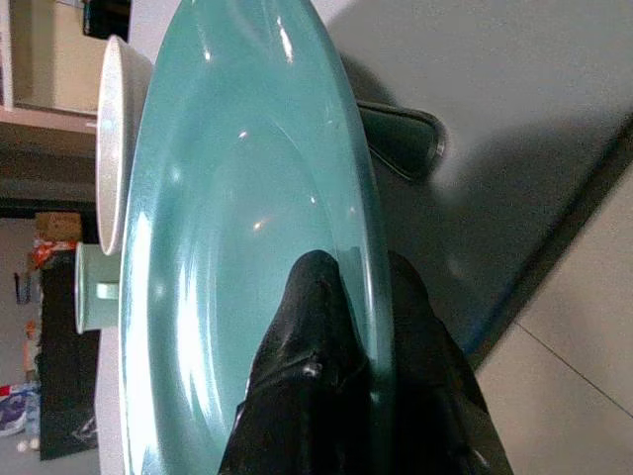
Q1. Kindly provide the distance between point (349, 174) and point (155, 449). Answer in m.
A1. Estimated: 0.183 m.

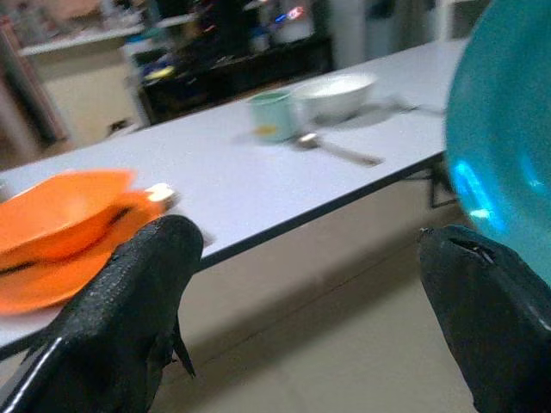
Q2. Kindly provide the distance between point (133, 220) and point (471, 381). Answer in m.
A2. Estimated: 0.405 m.

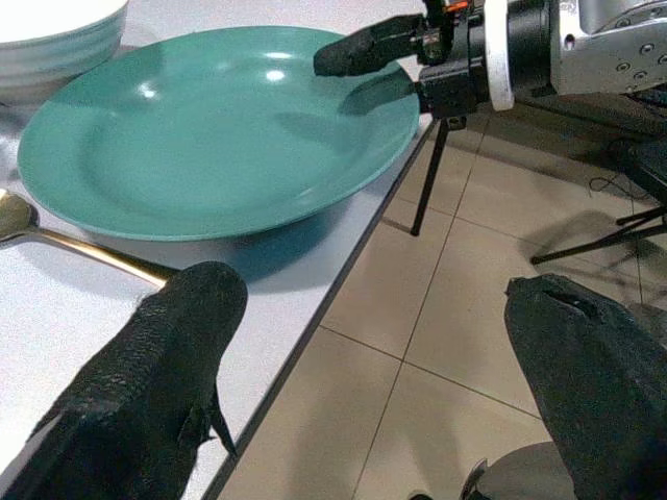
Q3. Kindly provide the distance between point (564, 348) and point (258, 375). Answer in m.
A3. Estimated: 0.134 m.

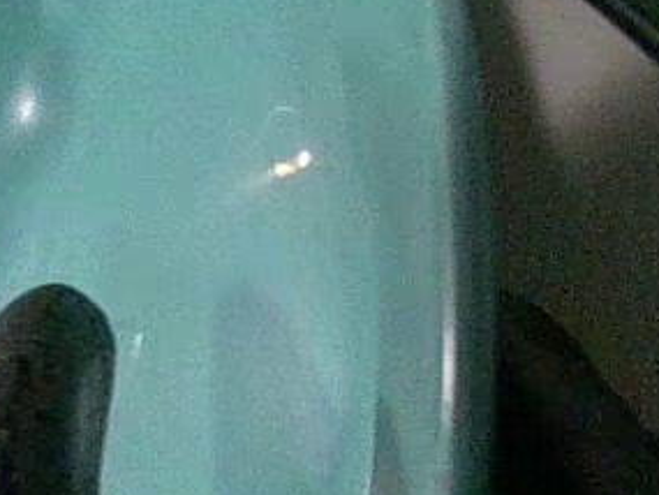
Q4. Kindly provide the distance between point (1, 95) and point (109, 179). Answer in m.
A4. Estimated: 0.054 m.

